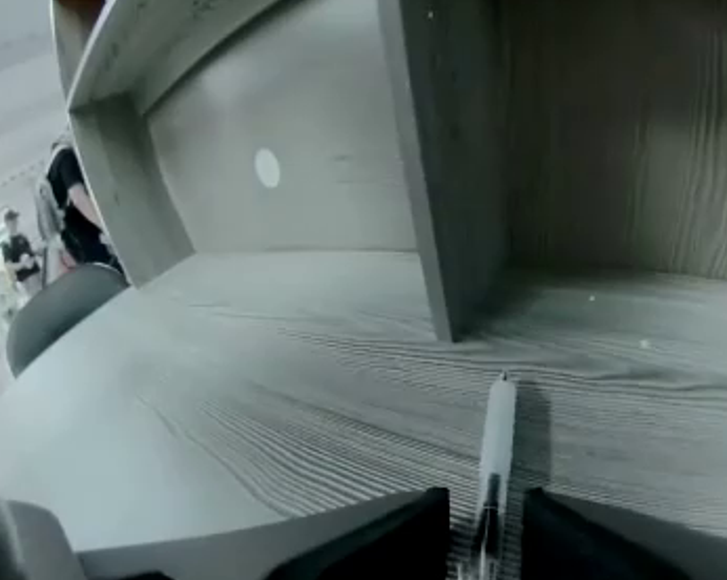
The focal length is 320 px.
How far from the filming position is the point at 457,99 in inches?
6.24

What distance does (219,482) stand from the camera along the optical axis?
0.155 metres

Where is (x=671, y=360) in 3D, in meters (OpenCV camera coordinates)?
(0.162, 0.035, 0.113)

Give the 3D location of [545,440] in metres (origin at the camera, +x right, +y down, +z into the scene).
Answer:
(0.074, 0.065, 0.110)

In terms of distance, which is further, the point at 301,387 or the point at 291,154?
the point at 291,154

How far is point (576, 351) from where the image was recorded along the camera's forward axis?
14.6cm

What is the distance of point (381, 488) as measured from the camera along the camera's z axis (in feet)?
0.398

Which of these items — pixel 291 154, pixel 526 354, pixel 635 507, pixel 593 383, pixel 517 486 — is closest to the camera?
pixel 635 507

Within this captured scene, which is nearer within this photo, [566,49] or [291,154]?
[566,49]

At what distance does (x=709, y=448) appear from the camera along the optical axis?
2.67 inches

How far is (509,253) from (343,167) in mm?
199

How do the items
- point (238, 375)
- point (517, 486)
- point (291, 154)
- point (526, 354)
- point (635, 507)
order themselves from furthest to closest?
point (291, 154) → point (238, 375) → point (526, 354) → point (517, 486) → point (635, 507)

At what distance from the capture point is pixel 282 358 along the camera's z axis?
238mm

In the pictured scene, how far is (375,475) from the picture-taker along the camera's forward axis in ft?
0.420

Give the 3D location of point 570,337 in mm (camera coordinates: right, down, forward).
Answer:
(121, 27, 159)

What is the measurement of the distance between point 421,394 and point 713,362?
0.170 m

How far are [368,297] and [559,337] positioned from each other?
164 mm

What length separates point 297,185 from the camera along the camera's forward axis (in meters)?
0.407

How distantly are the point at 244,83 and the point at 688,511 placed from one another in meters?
0.529

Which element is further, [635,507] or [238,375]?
[238,375]

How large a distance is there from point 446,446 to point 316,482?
0.062 metres

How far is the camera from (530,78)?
194 millimetres

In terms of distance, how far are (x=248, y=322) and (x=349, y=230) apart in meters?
0.155
